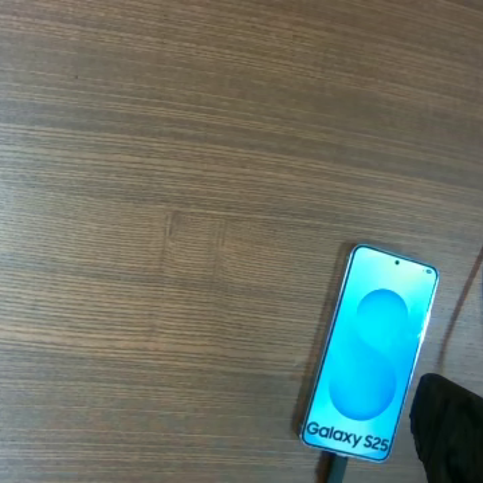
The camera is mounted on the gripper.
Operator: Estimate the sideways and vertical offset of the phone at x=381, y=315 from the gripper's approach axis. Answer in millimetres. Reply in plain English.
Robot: The sideways and vertical offset from the gripper's axis to the phone at x=381, y=315 is 125 millimeters right and 111 millimeters down.
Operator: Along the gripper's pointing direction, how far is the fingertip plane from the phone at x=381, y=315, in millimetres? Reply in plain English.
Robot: In the gripper's forward direction, the gap from the tips to the phone measures 185 millimeters.
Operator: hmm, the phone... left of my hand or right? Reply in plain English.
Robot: Relative to my fingers, the phone is on my right.
